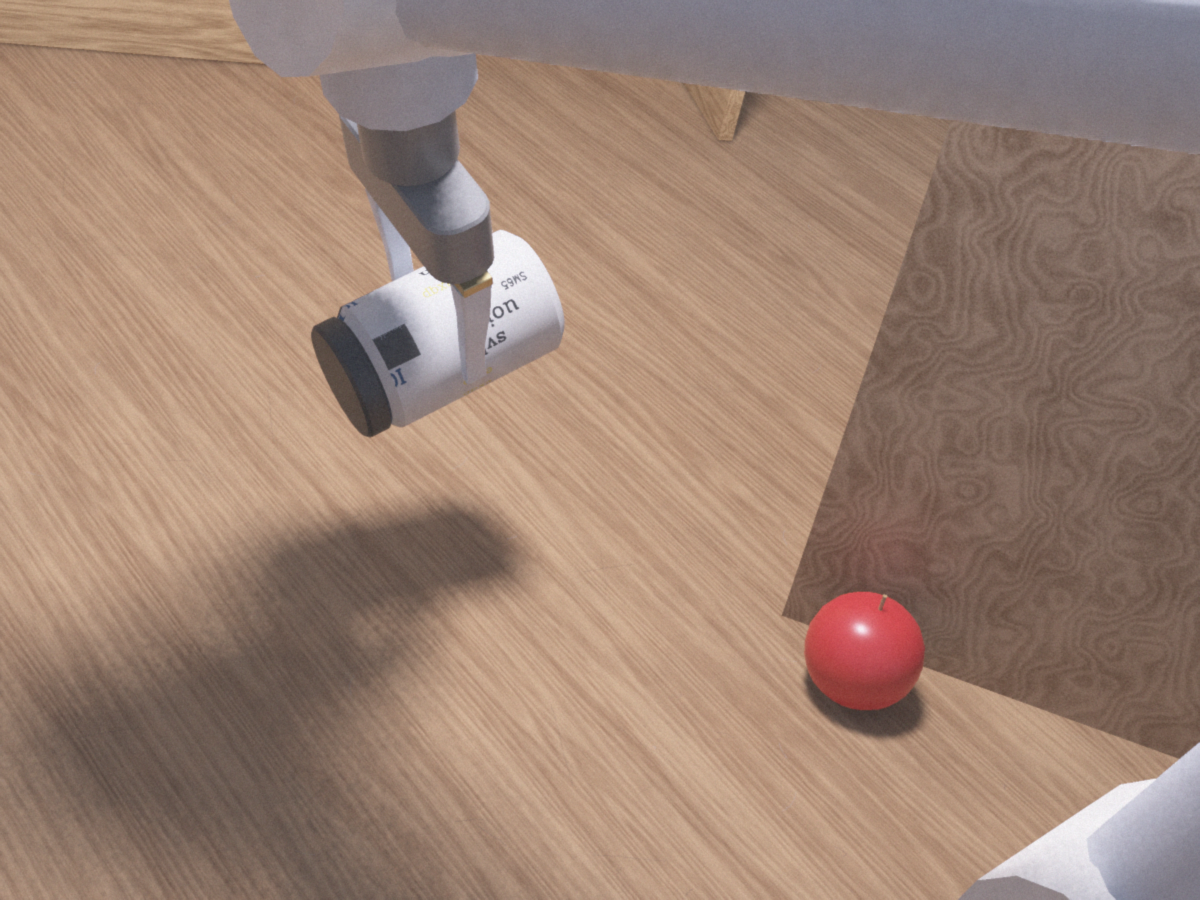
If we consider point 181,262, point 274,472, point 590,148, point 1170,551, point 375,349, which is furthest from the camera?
point 590,148

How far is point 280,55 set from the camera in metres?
0.723

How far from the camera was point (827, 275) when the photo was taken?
1.472 metres

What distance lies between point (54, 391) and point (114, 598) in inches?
8.08

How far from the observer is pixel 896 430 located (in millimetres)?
995

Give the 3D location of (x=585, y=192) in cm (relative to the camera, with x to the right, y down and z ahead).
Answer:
(-1.3, -22.3, 150.7)

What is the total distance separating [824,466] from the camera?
4.042 ft

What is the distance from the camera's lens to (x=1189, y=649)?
100.9 centimetres

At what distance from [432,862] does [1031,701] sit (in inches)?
15.73

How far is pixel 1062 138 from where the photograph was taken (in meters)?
0.882

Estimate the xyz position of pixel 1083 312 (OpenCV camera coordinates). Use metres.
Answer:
(0.257, -0.073, 0.925)

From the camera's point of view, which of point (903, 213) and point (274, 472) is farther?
point (903, 213)

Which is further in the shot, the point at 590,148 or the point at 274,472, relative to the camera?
the point at 590,148

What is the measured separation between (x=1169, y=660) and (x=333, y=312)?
62.4cm

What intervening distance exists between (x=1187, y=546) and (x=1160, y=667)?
3.39 inches

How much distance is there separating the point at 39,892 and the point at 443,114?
15.90 inches

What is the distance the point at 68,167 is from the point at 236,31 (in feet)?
0.865

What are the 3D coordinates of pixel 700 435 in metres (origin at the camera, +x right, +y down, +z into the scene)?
(0.071, -0.010, 1.232)

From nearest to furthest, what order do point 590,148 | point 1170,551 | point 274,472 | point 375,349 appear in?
point 375,349 < point 1170,551 < point 274,472 < point 590,148

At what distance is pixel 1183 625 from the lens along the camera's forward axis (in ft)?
3.287

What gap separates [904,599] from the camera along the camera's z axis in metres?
1.051

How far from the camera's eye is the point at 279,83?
1562mm

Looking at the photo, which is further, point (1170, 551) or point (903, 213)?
point (903, 213)
